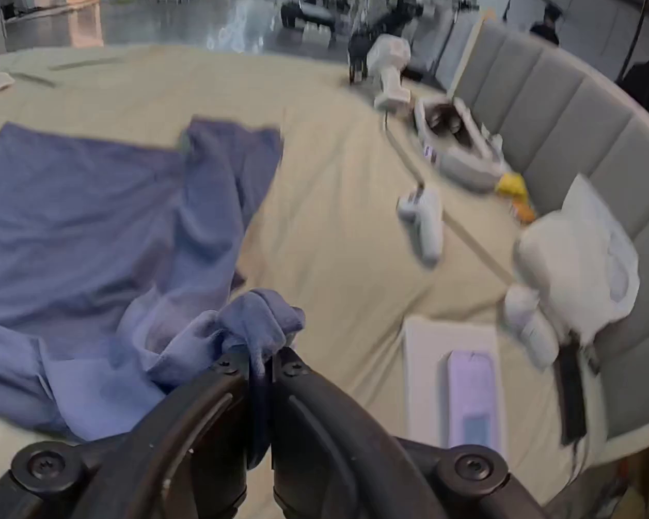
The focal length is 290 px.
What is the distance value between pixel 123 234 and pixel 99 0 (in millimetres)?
6829

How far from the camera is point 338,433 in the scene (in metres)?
0.065

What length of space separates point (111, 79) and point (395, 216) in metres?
0.666

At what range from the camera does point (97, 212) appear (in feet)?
0.893

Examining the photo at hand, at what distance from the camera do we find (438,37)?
2585 mm

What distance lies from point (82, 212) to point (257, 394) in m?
0.332

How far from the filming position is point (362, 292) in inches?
12.95

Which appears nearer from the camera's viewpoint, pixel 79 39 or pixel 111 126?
pixel 111 126

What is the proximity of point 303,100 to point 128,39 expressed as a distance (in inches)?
111.16

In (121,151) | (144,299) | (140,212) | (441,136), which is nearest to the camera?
(144,299)

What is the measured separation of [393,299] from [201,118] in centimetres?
41.3

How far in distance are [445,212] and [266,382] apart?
0.447 metres

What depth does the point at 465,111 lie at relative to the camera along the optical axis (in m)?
0.558

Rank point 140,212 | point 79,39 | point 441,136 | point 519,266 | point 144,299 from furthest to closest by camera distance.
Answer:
point 79,39, point 441,136, point 519,266, point 140,212, point 144,299

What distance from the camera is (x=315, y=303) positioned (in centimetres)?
30.3

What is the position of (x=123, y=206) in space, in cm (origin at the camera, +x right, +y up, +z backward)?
(-23.9, 5.9, -28.9)

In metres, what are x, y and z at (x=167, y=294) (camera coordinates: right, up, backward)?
(-0.147, -0.037, -0.251)

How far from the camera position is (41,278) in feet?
0.676

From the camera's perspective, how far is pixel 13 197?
0.229 m

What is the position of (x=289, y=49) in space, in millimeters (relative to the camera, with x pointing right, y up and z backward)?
(-249, 1954, -2255)

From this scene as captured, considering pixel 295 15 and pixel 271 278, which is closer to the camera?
pixel 271 278

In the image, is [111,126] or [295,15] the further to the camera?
[295,15]

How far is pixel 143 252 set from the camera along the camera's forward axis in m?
0.269
